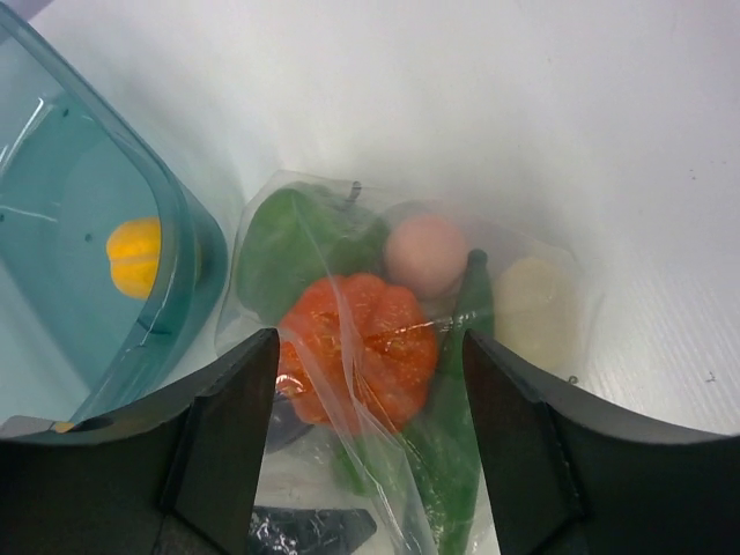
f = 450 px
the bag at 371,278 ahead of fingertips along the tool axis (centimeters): 6
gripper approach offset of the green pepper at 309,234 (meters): 0.08
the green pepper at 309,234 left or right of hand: left
